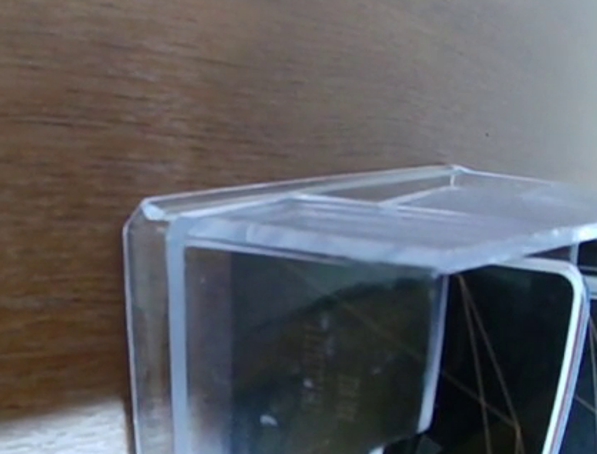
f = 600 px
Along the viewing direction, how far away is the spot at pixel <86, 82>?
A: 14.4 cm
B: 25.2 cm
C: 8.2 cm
C
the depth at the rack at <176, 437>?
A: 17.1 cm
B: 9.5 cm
B
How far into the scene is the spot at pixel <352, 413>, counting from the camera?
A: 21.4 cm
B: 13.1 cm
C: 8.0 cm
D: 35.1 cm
C
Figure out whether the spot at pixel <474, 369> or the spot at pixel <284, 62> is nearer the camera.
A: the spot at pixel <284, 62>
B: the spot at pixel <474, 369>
B
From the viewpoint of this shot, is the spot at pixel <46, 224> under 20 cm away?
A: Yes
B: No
A
